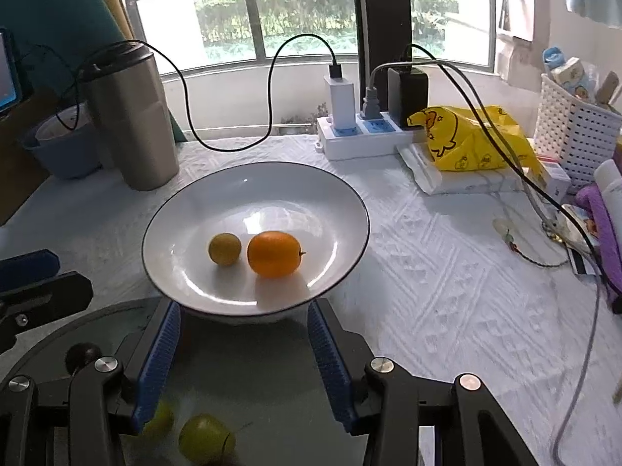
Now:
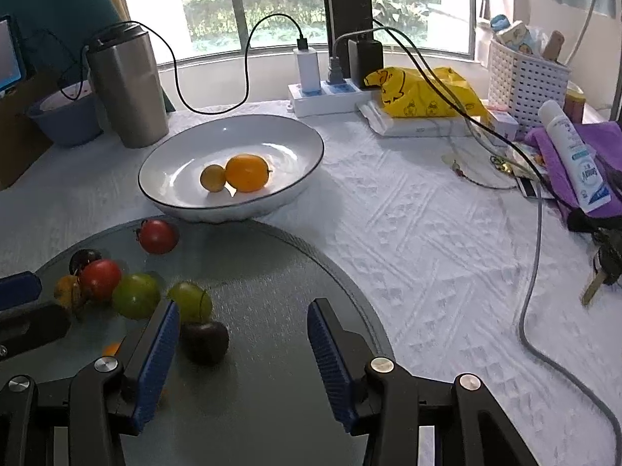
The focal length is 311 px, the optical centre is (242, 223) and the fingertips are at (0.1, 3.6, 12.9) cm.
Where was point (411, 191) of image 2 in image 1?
[463, 275]
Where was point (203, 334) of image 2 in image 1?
out of view
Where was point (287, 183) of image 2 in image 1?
[325, 280]
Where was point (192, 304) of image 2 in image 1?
[213, 446]
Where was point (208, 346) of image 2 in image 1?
out of view
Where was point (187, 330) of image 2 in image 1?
out of view
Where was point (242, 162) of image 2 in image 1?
[268, 243]
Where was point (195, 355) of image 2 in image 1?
out of view
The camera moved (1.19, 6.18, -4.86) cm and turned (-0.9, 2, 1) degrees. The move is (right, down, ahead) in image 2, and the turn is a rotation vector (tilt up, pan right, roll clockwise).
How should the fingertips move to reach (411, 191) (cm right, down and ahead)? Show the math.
In image 1: (463, 275)
Lens distortion: too large to triangulate
Depth ≈ 24.6 cm
Right of the camera ≈ 15.1 cm
Down from the camera ≈ -2.9 cm
Offset = (right, down, depth) - fingertips = (15.1, -2.9, 24.6) - (0.1, 3.6, 12.9) = (15.0, -6.5, 11.7) cm
Between the fingers? no
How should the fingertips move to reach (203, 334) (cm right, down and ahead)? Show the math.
In image 1: out of view, so can't triangulate
Depth ≈ 15.6 cm
Right of the camera ≈ -2.1 cm
Down from the camera ≈ 5.9 cm
Offset = (right, down, depth) - fingertips = (-2.1, 5.9, 15.6) - (0.1, 3.6, 12.9) = (-2.2, 2.3, 2.7) cm
Between the fingers? no
